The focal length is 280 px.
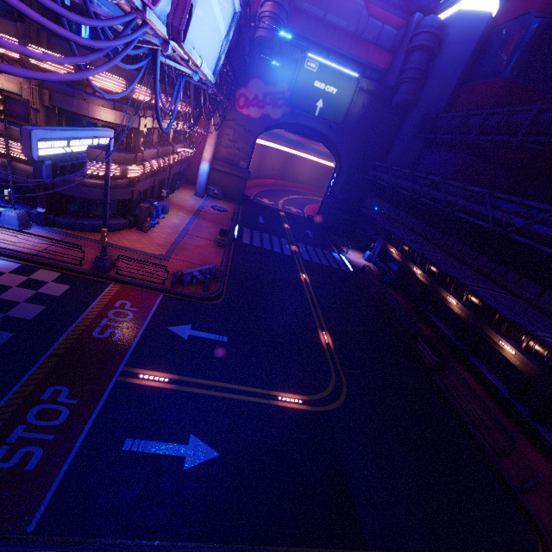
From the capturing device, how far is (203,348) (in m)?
12.8

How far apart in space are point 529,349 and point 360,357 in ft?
31.8

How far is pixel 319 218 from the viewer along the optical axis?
43250 millimetres

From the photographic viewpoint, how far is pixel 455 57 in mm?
31203

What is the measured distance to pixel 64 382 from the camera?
948 cm

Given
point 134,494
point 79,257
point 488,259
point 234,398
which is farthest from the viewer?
point 488,259

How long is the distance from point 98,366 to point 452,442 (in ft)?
50.9

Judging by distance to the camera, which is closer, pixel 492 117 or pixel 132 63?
pixel 132 63

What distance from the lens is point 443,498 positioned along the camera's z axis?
1012 centimetres

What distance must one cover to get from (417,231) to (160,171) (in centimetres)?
2550

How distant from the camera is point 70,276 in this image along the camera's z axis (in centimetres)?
1434

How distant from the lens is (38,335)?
1077cm

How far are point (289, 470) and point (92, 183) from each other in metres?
19.1

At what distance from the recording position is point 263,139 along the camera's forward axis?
4975cm

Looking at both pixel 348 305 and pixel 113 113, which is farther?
pixel 348 305

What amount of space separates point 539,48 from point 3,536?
147 ft

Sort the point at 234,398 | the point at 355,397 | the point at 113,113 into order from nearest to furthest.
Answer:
1. the point at 234,398
2. the point at 355,397
3. the point at 113,113

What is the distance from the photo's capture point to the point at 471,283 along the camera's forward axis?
15430mm

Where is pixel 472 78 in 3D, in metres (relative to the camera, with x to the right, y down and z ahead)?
(21.85, -22.04, 30.73)

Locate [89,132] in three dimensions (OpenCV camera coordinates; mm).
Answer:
(-7225, -5557, 10680)

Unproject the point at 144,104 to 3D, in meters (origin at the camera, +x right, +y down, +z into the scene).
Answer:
(-8.49, -11.05, 17.81)

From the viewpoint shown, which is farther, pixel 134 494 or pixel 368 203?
pixel 368 203

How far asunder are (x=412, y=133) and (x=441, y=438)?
3526 centimetres
